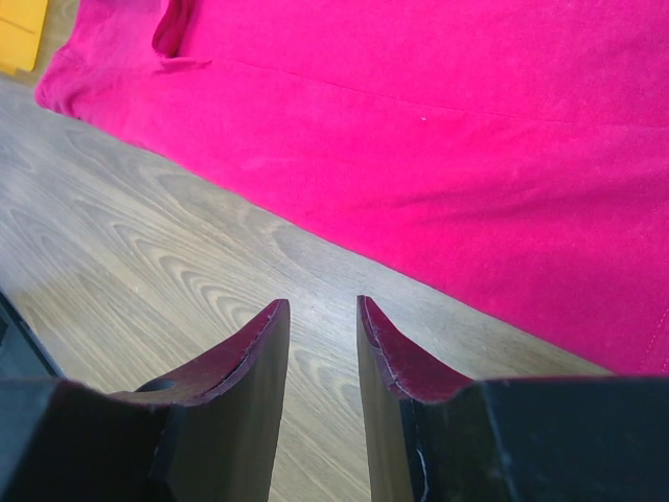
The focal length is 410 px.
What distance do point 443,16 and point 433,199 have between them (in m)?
0.106

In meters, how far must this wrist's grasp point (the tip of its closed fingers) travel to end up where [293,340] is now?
0.137

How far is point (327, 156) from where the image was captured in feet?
0.859

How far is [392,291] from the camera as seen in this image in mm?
240

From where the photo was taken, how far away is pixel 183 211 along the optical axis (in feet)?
1.168

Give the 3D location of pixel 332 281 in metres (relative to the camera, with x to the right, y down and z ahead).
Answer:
(-0.002, 0.018, 0.264)

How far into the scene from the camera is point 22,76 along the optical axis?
1.937ft

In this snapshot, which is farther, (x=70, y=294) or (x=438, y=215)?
(x=70, y=294)

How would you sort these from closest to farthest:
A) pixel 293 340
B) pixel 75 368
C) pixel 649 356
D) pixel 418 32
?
pixel 649 356, pixel 418 32, pixel 293 340, pixel 75 368

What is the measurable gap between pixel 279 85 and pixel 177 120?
0.114 meters

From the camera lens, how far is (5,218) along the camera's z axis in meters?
0.588

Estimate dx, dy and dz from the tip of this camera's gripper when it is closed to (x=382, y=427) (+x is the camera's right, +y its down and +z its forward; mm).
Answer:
(13, 10, -80)

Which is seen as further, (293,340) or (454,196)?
(293,340)

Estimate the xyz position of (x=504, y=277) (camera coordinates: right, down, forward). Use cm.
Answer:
(8.1, 1.1, 19.9)

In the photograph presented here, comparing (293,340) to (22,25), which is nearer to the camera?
(293,340)

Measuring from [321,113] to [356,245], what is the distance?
0.306 feet

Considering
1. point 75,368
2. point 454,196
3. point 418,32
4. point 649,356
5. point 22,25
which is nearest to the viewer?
point 649,356

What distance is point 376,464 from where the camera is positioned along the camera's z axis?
0.081 m

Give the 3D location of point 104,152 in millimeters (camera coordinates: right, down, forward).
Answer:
(-252, -110, 443)

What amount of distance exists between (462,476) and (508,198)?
184 mm

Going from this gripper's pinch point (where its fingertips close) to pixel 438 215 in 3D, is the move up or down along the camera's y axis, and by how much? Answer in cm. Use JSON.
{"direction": "up", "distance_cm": 3.9}

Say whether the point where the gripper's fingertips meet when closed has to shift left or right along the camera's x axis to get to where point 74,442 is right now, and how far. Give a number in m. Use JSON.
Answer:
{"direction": "left", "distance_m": 0.017}

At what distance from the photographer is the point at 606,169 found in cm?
17.8

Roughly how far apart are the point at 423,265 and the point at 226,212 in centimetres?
17.2

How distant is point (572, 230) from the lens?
18.4 centimetres

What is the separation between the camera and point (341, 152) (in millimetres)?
258

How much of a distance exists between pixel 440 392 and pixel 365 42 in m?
0.247
